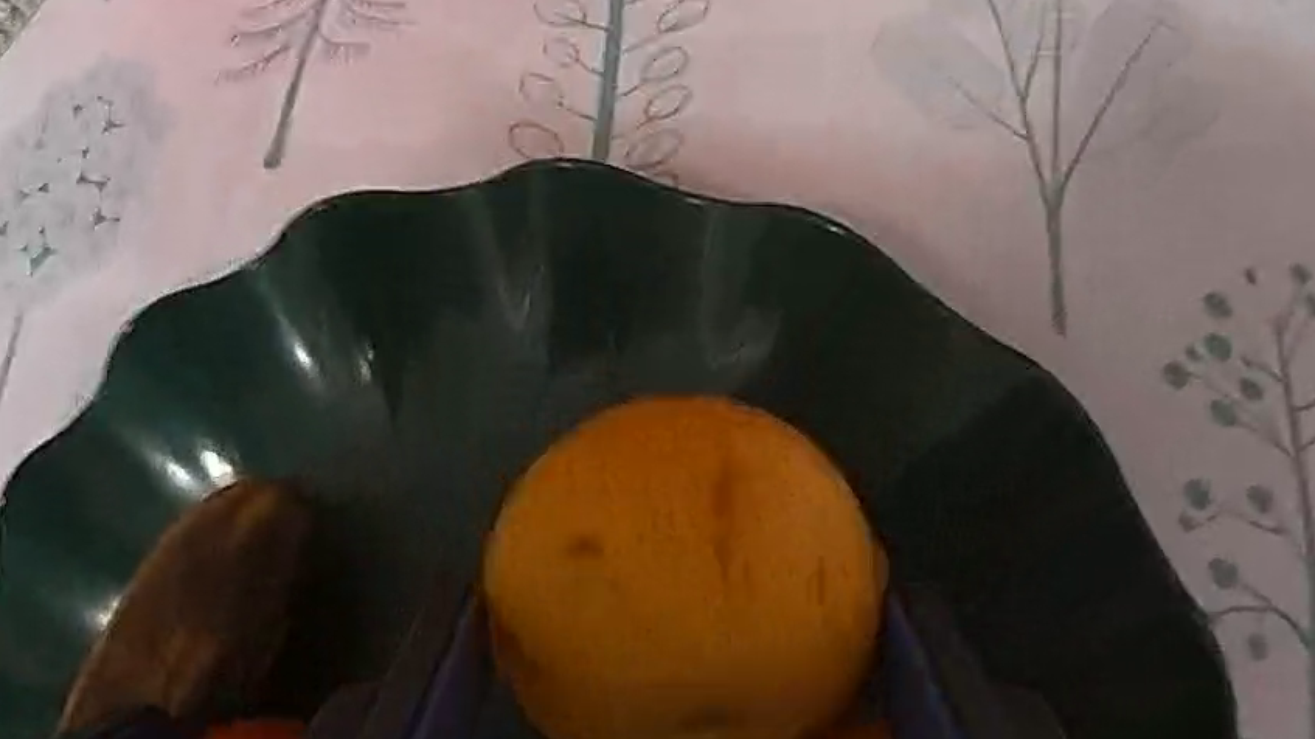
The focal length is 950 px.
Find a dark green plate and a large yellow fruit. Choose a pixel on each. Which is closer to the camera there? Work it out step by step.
Dark green plate: pixel (407, 343), depth ≈ 16.8 cm
Large yellow fruit: pixel (682, 581), depth ≈ 10.6 cm
Compare the depths: 10.6 < 16.8
Closer to the camera: large yellow fruit
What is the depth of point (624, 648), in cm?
10.7
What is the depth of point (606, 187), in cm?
16.0
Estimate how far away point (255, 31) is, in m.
0.231
